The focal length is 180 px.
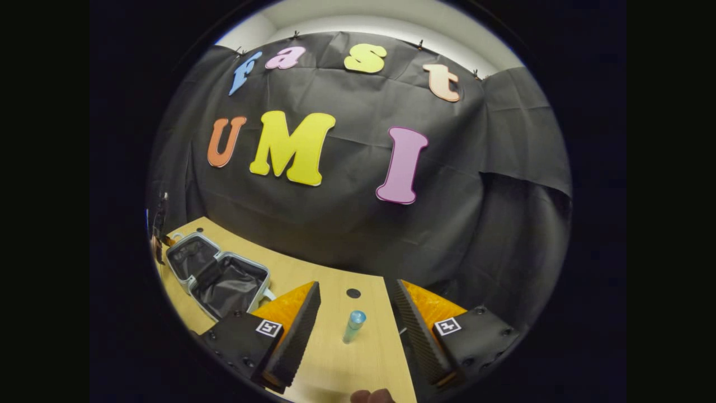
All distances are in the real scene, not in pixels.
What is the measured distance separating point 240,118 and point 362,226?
2.930ft

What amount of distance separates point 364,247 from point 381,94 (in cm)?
81.2

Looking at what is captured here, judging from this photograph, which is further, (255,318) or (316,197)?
(316,197)

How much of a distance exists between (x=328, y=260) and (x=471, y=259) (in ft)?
2.379

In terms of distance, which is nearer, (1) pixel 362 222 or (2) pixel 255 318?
(2) pixel 255 318

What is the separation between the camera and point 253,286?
1.558 feet

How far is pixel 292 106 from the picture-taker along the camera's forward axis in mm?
674

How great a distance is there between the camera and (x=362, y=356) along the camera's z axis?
355mm

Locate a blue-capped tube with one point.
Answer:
(353, 327)

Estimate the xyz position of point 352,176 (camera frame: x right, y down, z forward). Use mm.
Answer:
(-7, -201, 746)

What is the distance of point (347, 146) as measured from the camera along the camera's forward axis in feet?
2.367

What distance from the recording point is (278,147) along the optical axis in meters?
0.717

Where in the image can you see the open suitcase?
(224, 280)

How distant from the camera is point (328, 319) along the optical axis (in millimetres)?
492

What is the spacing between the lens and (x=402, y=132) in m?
0.687

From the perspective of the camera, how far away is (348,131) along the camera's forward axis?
71.1cm

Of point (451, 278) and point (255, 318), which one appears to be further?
point (451, 278)

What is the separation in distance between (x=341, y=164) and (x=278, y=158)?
285mm

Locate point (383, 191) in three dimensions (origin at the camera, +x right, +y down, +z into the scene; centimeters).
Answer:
(12.1, -12.7, 74.9)
